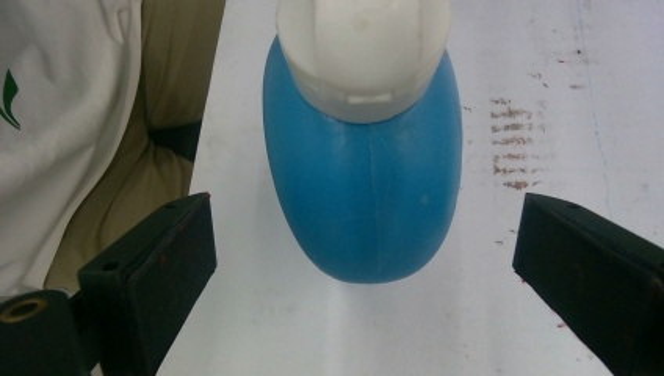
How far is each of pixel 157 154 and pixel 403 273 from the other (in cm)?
40.7

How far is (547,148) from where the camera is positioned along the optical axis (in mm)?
249

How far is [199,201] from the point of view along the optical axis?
0.295ft

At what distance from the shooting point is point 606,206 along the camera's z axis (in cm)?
23.6

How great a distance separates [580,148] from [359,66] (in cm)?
25.8

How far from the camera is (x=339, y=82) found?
2.44 inches

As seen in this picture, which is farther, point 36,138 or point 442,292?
point 36,138

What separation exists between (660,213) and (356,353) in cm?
22.8

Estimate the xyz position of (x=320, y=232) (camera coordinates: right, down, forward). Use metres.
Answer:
(-0.003, 0.011, 0.085)

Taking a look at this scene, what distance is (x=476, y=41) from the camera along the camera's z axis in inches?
10.82

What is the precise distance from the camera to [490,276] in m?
0.23

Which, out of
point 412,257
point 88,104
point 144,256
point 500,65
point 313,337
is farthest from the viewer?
point 88,104

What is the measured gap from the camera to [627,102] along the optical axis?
0.835 feet

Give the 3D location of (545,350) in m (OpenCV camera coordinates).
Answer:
(0.136, 0.103, 0.215)

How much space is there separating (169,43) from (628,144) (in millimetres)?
463

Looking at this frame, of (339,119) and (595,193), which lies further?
(595,193)

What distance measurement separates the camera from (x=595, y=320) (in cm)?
7.1
